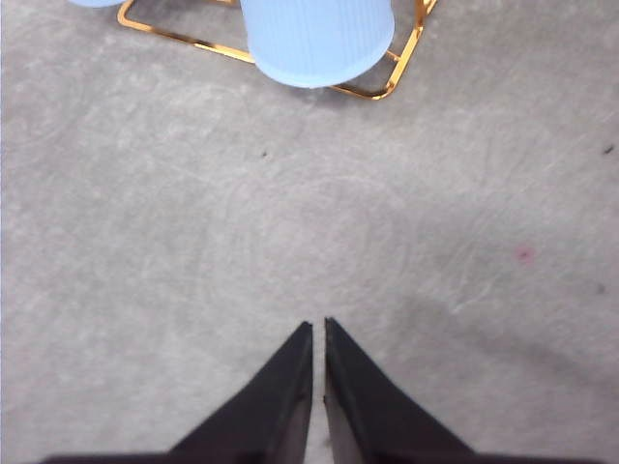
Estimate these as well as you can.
- I'd like the distance from the camera to point (490, 51). No need to be exact.
- 279 millimeters
- Report the depth value at point (478, 376). No need to be exact.
- 207 millimeters
- Need to know if point (534, 346) is further from the camera than point (66, 314). (Y/N)
- N
- What's the depth of point (275, 55) in this frame? No need to be exact.
- 228 millimeters
- Estimate the distance between the camera and point (132, 134). No need to be exact.
- 296 millimeters
- please estimate depth for point (83, 267)
No need to be exact.
- 261 millimeters
- Based on this photo, what's the distance between point (83, 267) and point (490, 51)? No need to be exact.
- 284 millimeters
